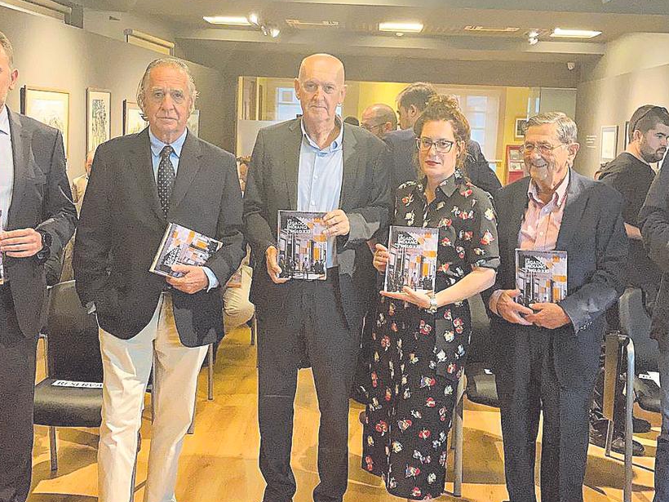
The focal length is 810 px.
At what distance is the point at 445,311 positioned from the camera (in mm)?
3075

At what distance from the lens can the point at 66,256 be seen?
5.57 m

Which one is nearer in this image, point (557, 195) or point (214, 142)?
point (557, 195)

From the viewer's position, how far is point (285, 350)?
324 centimetres

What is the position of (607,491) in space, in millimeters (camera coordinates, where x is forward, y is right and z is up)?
(3962, 1336, -1178)

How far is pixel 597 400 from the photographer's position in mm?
4713

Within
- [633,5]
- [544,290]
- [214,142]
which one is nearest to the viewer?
[544,290]

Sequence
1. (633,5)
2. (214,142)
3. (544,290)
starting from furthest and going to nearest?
1. (214,142)
2. (633,5)
3. (544,290)

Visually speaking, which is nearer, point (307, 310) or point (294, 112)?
point (307, 310)

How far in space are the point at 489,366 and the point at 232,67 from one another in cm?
1001

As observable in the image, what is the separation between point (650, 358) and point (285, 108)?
380 inches

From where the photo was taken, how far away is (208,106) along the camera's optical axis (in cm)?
1189

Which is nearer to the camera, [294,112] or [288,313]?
[288,313]

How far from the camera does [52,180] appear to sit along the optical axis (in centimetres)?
299

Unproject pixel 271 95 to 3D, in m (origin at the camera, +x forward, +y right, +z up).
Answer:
(12.99, -1.01, 2.49)

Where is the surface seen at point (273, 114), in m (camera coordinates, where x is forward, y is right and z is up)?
(12.99, -0.97, 2.18)

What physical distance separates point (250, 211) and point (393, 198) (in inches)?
23.2

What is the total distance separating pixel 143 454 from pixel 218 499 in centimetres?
71

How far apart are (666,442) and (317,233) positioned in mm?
1546

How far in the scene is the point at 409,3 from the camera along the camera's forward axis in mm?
8795

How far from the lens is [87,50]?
26.3 feet

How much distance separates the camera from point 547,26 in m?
9.83

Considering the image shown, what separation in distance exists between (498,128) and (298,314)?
10.6m
